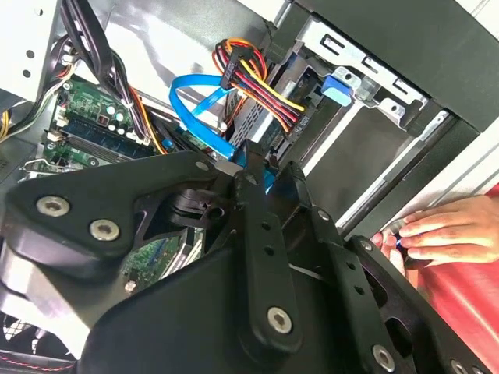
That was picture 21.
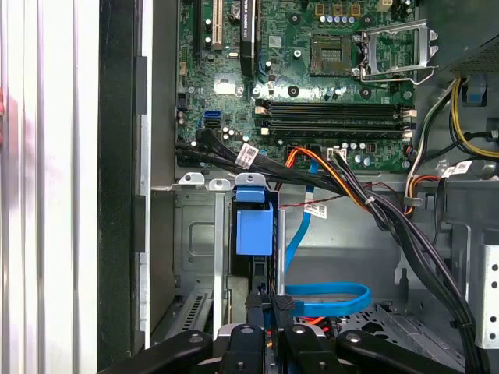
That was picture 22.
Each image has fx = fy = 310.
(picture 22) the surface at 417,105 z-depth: 329 mm.
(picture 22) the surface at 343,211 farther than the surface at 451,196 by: 82 mm.
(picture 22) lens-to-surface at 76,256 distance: 344 mm.
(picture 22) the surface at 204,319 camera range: 263 mm.
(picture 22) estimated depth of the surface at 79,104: 341 mm.
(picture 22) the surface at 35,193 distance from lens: 343 mm.
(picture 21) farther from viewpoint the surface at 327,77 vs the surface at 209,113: The surface at 209,113.
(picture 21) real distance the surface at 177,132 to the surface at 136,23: 107 mm.
